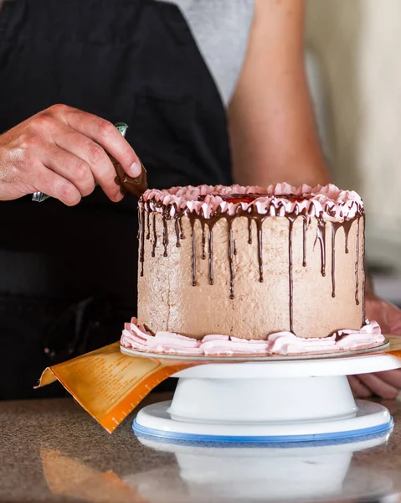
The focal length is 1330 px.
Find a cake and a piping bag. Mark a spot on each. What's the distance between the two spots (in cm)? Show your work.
Cake: pixel (249, 272), depth ≈ 122.7 cm
Piping bag: pixel (120, 177), depth ≈ 128.3 cm
Gap in the image plane ≈ 15.2 cm
Depth gap = 128.3 − 122.7 = 5.6 cm
Distance = √(gap in the image plane² + depth gap²) = √(15.2² + 5.6²) = 16.2 cm
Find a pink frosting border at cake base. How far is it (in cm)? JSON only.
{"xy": [244, 345], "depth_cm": 121.1}
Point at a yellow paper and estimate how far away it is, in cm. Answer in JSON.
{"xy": [109, 382], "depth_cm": 121.9}
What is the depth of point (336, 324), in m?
1.250
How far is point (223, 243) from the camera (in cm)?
123.4
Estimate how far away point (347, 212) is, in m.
1.259
